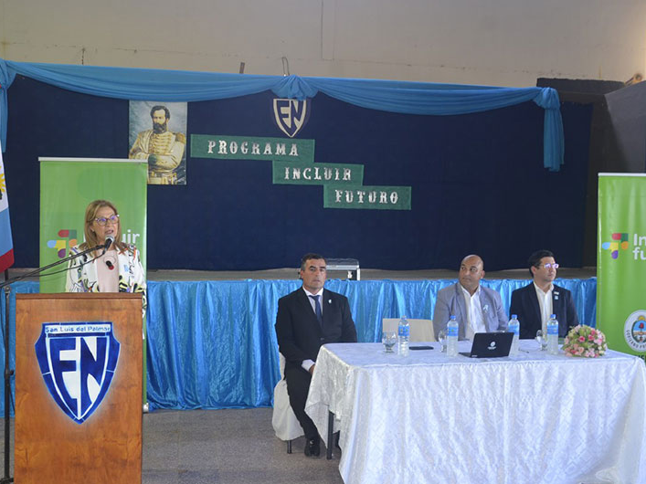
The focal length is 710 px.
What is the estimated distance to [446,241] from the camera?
26.5 feet

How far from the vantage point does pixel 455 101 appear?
24.1ft

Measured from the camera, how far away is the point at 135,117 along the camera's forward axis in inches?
285

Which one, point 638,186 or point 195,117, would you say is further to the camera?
point 195,117

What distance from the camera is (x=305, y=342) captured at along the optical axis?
4.18 m

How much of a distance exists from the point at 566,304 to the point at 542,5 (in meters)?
5.37

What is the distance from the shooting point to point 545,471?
3420 mm

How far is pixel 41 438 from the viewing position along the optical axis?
2.70 meters

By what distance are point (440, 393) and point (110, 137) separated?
5109mm

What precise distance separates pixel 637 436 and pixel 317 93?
5.07 metres

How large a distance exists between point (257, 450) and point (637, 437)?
2.04 meters

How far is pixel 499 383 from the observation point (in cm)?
336

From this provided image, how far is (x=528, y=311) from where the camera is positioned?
4585 mm

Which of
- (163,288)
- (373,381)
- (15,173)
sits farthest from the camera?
(15,173)

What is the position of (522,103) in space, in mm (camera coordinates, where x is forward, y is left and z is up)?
(8057, -2288, 1590)

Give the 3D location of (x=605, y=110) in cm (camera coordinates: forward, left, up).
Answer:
(821, -331, 154)

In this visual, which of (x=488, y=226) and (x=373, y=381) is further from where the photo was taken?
(x=488, y=226)

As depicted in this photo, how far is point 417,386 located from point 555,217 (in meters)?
5.54

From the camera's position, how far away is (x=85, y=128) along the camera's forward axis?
7.21 m

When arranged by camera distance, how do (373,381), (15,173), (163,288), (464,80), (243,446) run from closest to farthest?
(373,381), (243,446), (163,288), (15,173), (464,80)

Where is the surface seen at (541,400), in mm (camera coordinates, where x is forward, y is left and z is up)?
(3413, -1063, -772)

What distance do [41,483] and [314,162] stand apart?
539 cm
